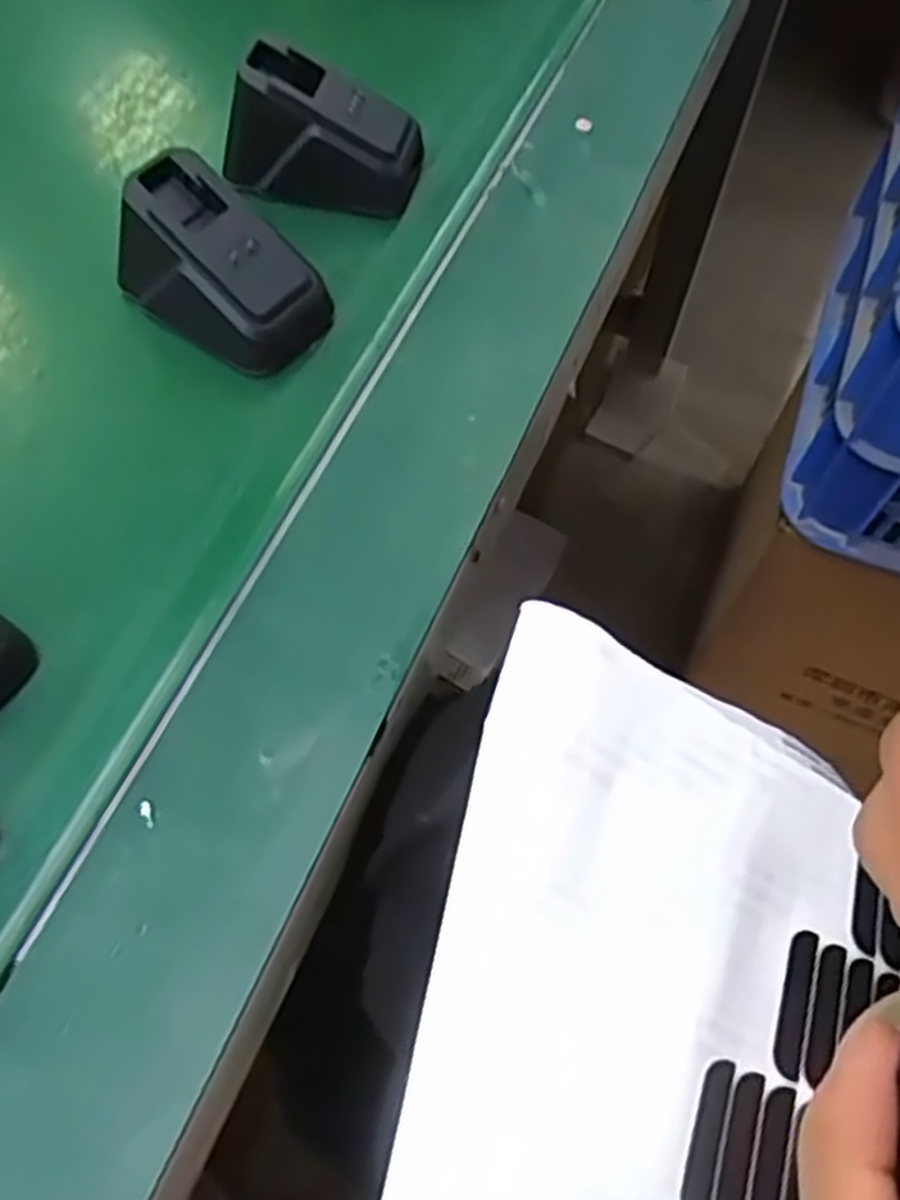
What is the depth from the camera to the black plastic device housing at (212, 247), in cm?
30.5
